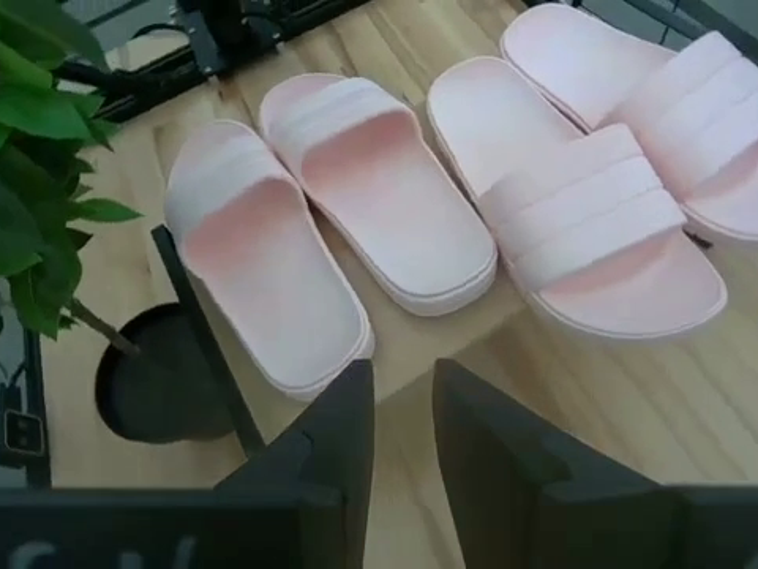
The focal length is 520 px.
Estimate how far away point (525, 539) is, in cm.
6.5
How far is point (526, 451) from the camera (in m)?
0.067
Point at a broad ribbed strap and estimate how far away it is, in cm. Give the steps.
Pixel: (349, 103)
Edges: (276, 149), (390, 96)
Size in pixels = √((390 − 276)² + (149 − 96)²) = 126 px
Real size ≈ 9.0 cm
Depth = focal length × real size ÷ size in pixels = 520 × 9.0 ÷ 126 = 37.1 cm
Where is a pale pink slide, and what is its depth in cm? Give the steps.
Pixel: (746, 168)
Edges: (643, 147), (735, 47)
Size in pixels = √((735 − 643)² + (147 − 47)²) = 136 px
Real size ≈ 8.4 cm
Depth = focal length × real size ÷ size in pixels = 520 × 8.4 ÷ 136 = 32.1 cm
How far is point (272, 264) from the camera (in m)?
0.351
